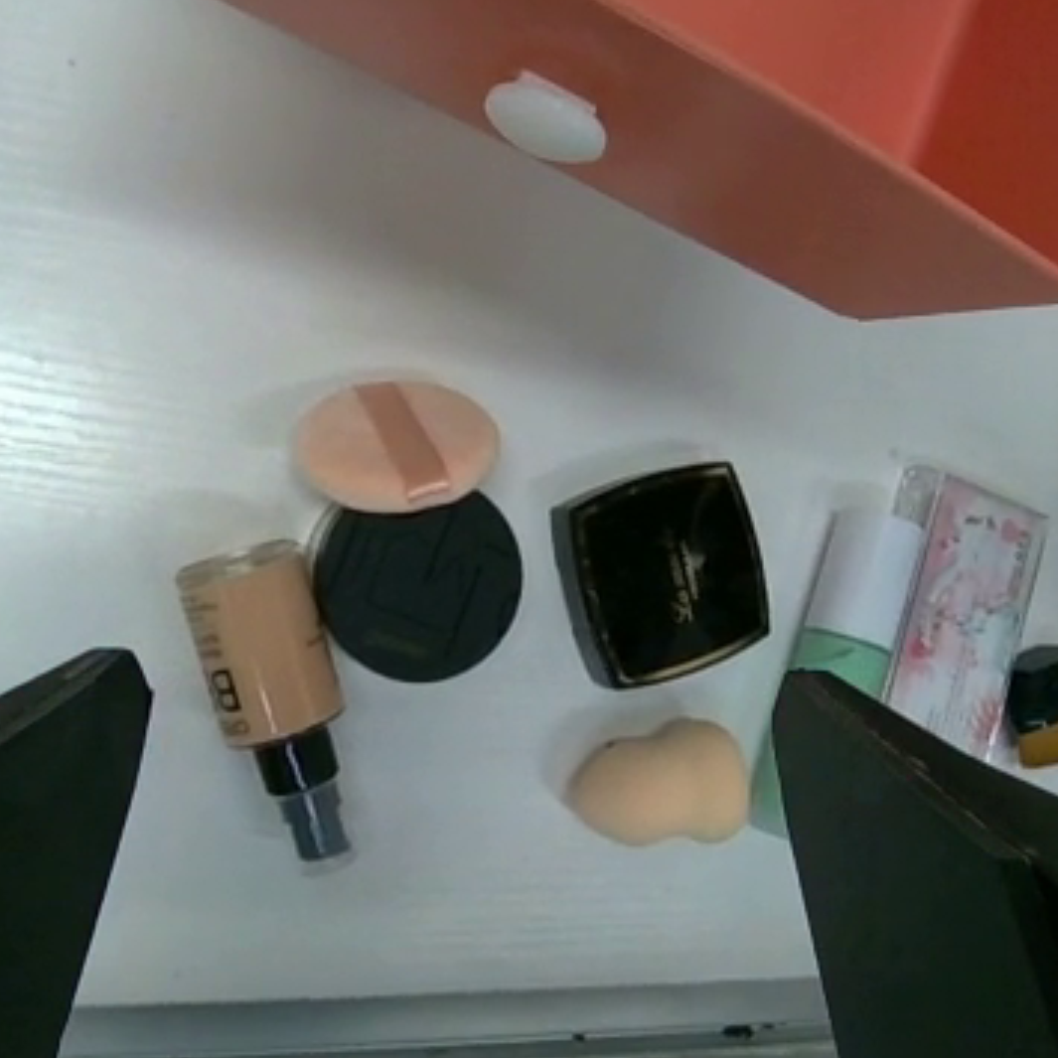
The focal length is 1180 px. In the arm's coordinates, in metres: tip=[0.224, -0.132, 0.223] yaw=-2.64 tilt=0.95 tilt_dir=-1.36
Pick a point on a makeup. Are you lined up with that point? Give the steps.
Makeup: pixel (266, 660)
Spot straight below the gripper: (227, 615)
Offset right in the picture: about 0.012 m
Offset up in the picture: about -0.012 m
Picture right, in the arm's axes = (cos(yaw), sin(yaw)) = (cos(-2.64), sin(-2.64)) = (-0.877, -0.481)
Picture up, in the arm's axes = (-sin(yaw), cos(yaw)) = (0.481, -0.877)
Move = offset right * picture right + offset up * picture up = 0.012 * (-0.877, -0.481) + (-0.012) * (0.481, -0.877) = (-0.016, 0.005) m
Goal = tip + move = (0.224, -0.132) + (-0.016, 0.005) = (0.208, -0.127) m
Distance to move = sqrt((-0.016)^2 + 0.005^2) = 0.017 m
Lined up (within 0.02 m)? 0.017 < 0.02, so yes
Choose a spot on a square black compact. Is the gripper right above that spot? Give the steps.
Square black compact: pixel (663, 573)
Spot straight below the gripper: (227, 615)
Offset right in the picture: about 0.141 m
Offset up in the picture: about 0.013 m
Picture right, in the arm's axes = (cos(yaw), sin(yaw)) = (cos(-2.64), sin(-2.64)) = (-0.877, -0.481)
Picture up, in the arm's axes = (-sin(yaw), cos(yaw)) = (0.481, -0.877)
Move = offset right * picture right + offset up * picture up = 0.141 * (-0.877, -0.481) + 0.013 * (0.481, -0.877) = (-0.117, -0.079) m
Goal = tip + move = (0.224, -0.132) + (-0.117, -0.079) = (0.107, -0.211) m
Distance to move = sqrt((-0.117)^2 + (-0.079)^2) = 0.141 m
Lined up (within 0.02 m)? 0.141 >= 0.02, so no
